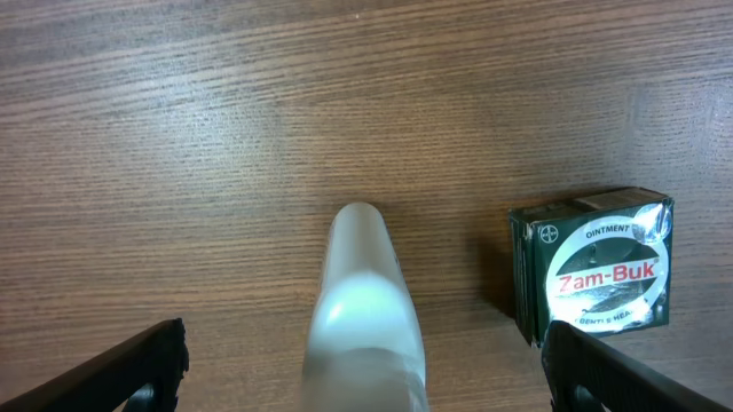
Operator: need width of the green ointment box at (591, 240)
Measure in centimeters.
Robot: 6.7 centimeters
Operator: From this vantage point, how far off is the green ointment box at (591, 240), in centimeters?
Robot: 16.0 centimeters
